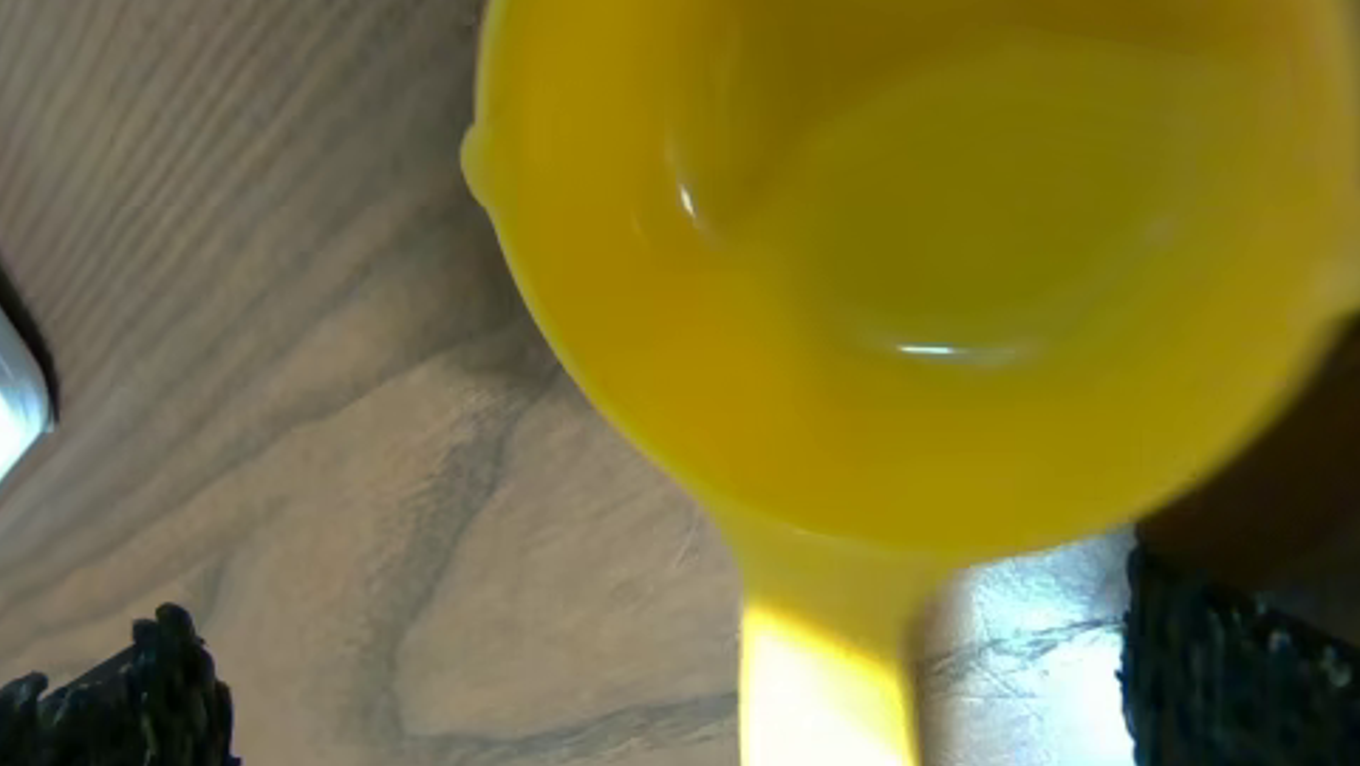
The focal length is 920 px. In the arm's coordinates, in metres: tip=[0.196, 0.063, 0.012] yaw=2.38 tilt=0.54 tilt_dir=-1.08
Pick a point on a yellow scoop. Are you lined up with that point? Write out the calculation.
Yellow scoop: at (925, 151)
Spot straight below the gripper: (758, 564)
Error right in the picture ≈ 0.018 m
Error up in the picture ≈ 0.053 m
Picture right, in the arm's axes = (cos(yaw), sin(yaw)) = (cos(2.38), sin(2.38)) = (-0.724, 0.690)
Picture up, in the arm's axes = (-sin(yaw), cos(yaw)) = (-0.690, -0.724)
Move = error right · picture right + error up · picture up = 0.018 · (-0.724, 0.690) + 0.053 · (-0.690, -0.724) = (-0.050, -0.026) m
Target = tip + move = (0.196, 0.063) + (-0.050, -0.026) = (0.146, 0.037) m
Distance to move = √((-0.050)² + (-0.026)²) = 0.056 m
Lined up (within 0.02 m)? 0.056 ≥ 0.02, so no
